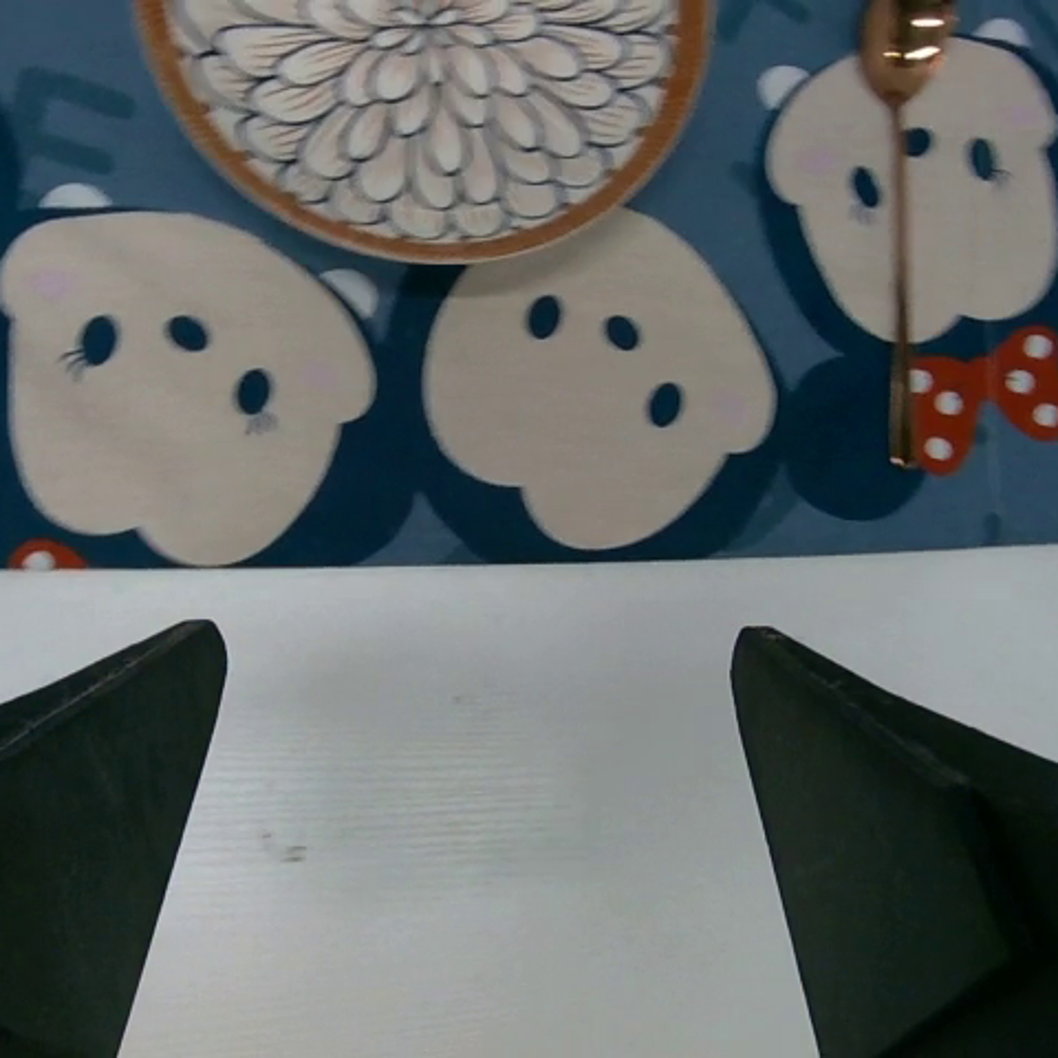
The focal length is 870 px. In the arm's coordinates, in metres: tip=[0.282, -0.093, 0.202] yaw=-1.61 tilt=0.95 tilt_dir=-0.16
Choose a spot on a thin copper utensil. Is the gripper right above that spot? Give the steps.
Thin copper utensil: pixel (907, 34)
Going straight down, the gripper lands at: (414, 614)
Gap right in the picture ≈ 0.196 m
Gap up in the picture ≈ 0.237 m
Picture right, in the arm's axes = (cos(yaw), sin(yaw)) = (cos(-1.61), sin(-1.61)) = (-0.039, -0.999)
Picture up, in the arm's axes = (-sin(yaw), cos(yaw)) = (0.999, -0.039)
Move = gap right × picture right + gap up × picture up = 0.196 × (-0.039, -0.999) + 0.237 × (0.999, -0.039) = (0.229, -0.205) m
Goal = tip + move = (0.282, -0.093) + (0.229, -0.205) = (0.511, -0.298) m
Length of the move = √(0.229² + (-0.205)²) = 0.307 m
Lined up (within 0.02 m)? 0.307 ≥ 0.02, so no
